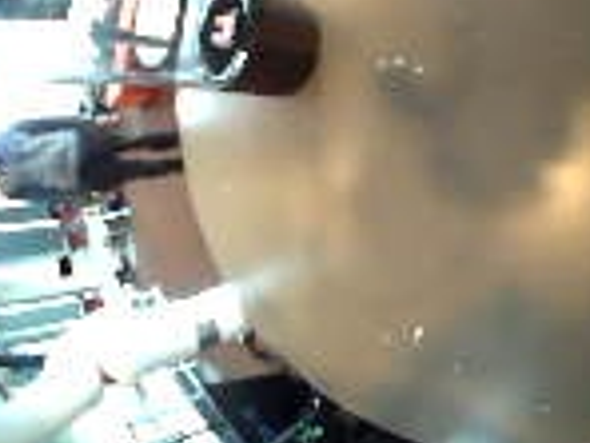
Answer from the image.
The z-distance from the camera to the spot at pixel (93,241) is 159.5in.
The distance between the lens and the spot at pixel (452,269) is 9.1in.
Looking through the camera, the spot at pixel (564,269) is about 6.5in away.
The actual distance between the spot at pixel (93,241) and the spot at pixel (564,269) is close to 196.6in.
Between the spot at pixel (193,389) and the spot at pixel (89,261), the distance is 89.1in.
